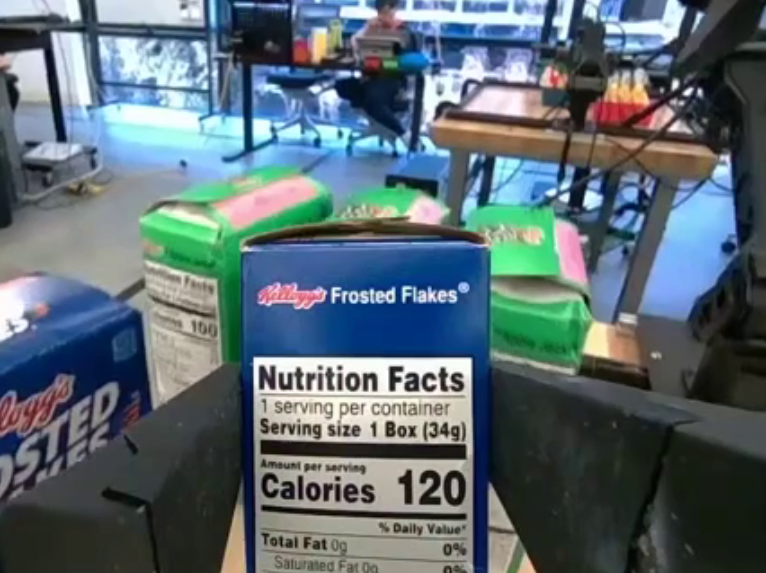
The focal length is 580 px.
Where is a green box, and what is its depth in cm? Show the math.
Pixel: (378, 202)
Edge pixels: (348, 202), (447, 206)
Size in pixels = √((447 - 348)² + (206 - 202)²) = 99 px
True size ≈ 3.8 cm
Distance from the camera = focal length × true size / size in pixels = 580 × 3.8 / 99 = 22.3 cm
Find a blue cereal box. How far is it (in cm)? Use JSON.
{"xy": [365, 290], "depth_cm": 9.3}
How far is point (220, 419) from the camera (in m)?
0.082
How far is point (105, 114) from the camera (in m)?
5.131
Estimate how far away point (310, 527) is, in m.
0.095
